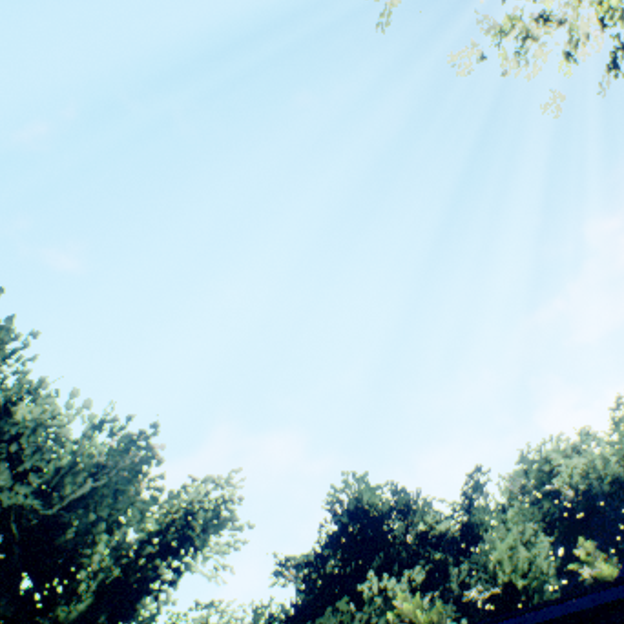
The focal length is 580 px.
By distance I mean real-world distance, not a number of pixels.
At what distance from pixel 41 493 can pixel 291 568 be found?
2486cm

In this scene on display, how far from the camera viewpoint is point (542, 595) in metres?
42.8

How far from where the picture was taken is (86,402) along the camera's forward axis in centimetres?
3245

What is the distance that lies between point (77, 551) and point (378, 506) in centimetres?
2869

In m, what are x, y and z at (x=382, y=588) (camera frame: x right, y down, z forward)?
(5.76, 21.18, 44.84)

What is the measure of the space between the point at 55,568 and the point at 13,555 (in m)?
1.89

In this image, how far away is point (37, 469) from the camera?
30461mm

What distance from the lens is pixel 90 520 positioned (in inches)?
1245

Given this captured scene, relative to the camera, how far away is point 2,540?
28.5m

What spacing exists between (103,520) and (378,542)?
2840cm

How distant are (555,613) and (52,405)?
92.7 ft

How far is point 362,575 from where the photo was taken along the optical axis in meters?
49.4

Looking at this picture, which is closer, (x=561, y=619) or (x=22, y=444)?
(x=561, y=619)

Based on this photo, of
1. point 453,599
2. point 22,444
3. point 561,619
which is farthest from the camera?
point 453,599

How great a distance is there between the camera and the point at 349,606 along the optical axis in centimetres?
4275

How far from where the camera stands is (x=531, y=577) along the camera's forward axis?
4176 cm

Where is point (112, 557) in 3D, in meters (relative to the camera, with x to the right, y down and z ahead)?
(-9.38, 11.97, 30.55)

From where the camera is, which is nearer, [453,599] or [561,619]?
[561,619]

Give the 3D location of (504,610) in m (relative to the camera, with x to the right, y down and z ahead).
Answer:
(14.91, 22.68, 43.09)

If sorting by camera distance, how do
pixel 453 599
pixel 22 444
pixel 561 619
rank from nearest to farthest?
1. pixel 561 619
2. pixel 22 444
3. pixel 453 599

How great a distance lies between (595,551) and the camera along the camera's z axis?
211 feet

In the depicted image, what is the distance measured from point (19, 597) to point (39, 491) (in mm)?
4854
